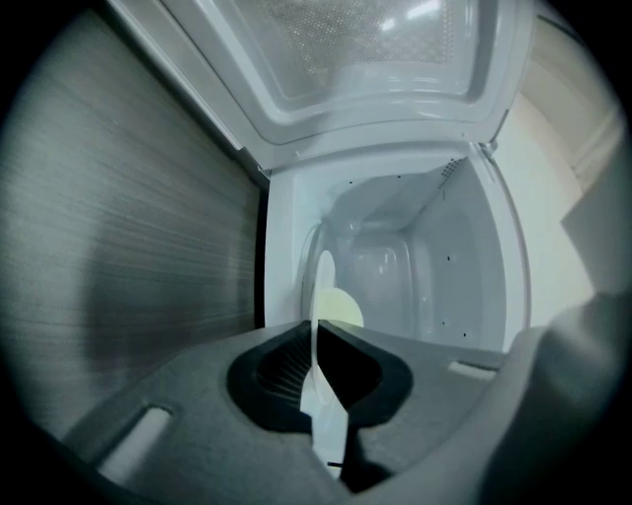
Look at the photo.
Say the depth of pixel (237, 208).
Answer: 5.2in
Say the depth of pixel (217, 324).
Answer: 3.9in
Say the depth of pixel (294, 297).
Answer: 5.1in
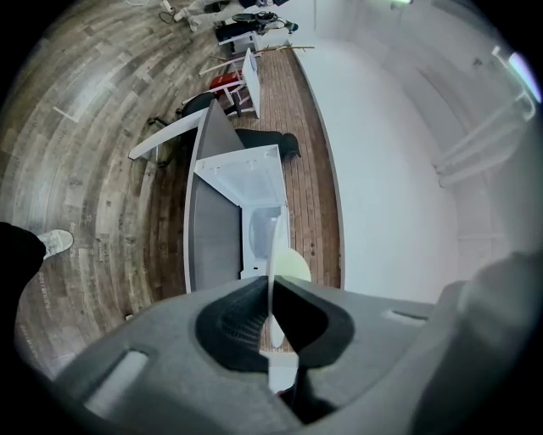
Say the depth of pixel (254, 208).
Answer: 27.5in
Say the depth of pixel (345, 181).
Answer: 38.5in
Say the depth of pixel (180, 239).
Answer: 42.6in
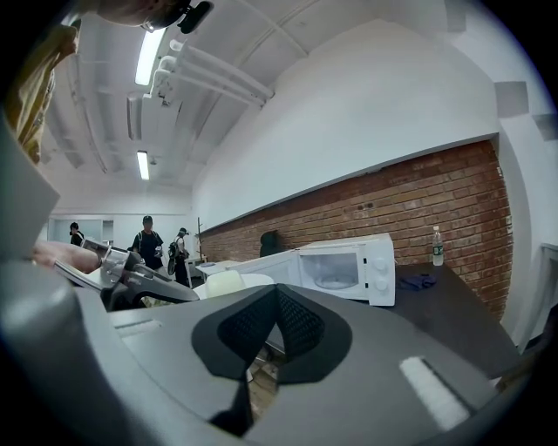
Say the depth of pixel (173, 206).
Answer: 149.7in
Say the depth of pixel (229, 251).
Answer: 93.9in
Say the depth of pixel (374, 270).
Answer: 16.4in
